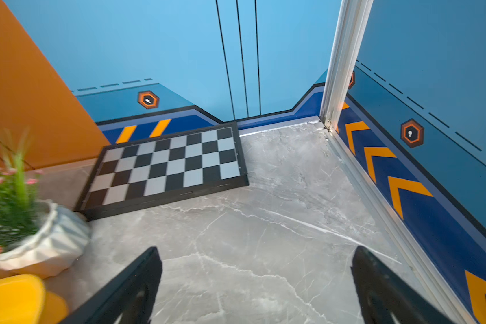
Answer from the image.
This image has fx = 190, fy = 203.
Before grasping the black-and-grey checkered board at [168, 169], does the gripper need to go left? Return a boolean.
true
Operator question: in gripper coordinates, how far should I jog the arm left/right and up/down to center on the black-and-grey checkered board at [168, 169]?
18.2 centimetres left, then 12.8 centimetres down
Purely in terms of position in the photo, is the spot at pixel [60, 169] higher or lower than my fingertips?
higher
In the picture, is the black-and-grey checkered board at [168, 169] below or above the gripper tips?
above
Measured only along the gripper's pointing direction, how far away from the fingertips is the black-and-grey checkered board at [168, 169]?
27.3 centimetres
